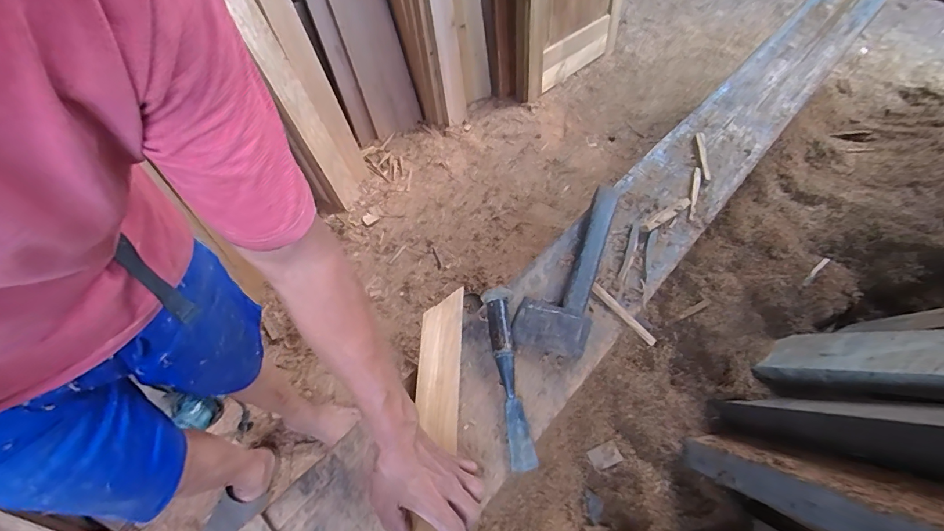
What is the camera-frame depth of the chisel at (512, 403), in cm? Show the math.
Edge pixels: (495, 288), (526, 471)
True size across the view ≈ 25.6 cm
Size in pixels = sqrt((526 - 495)^2 + (471 - 288)^2) = 186 px
Focal length ≈ 420 px
Distance from the camera = focal length * true size / size in pixels = 420 * 25.6 / 186 = 57.8 cm
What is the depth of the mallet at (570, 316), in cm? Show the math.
Edge pixels: (604, 185), (560, 356)
True size across the view ≈ 29.0 cm
Size in pixels = sqrt((604 - 560)^2 + (356 - 185)^2) = 177 px
Distance from the camera = focal length * true size / size in pixels = 420 * 29.0 / 177 = 68.8 cm
